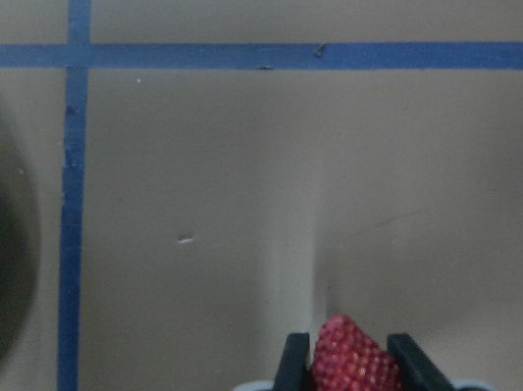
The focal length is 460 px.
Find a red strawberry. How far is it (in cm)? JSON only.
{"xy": [354, 373], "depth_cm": 13.1}
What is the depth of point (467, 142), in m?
0.165
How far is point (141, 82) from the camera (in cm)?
18.2
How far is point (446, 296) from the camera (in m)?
0.169
